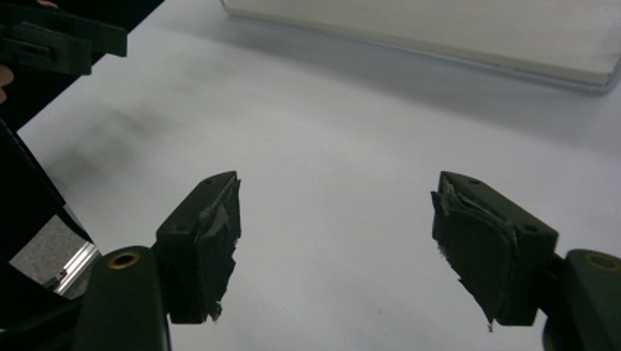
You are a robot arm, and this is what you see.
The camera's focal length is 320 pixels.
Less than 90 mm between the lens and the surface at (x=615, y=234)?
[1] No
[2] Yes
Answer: 1
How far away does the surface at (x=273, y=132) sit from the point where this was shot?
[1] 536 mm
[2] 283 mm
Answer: 2
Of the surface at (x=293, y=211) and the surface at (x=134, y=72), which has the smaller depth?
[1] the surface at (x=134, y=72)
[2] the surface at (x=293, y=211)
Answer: 2
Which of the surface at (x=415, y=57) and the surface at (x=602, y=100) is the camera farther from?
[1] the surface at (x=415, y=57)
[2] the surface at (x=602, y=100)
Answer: 1
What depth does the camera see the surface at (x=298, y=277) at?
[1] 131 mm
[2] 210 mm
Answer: 2
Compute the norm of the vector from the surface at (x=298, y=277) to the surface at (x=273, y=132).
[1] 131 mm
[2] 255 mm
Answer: 1
